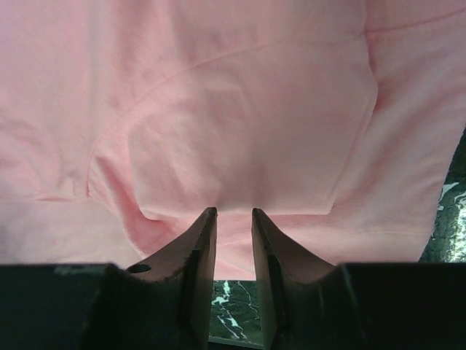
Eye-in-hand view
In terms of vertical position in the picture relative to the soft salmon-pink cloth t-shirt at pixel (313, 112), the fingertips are further down.
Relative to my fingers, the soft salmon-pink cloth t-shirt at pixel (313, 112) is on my right.
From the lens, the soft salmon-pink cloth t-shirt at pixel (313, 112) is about 0.13 metres away.
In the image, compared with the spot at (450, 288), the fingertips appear higher.
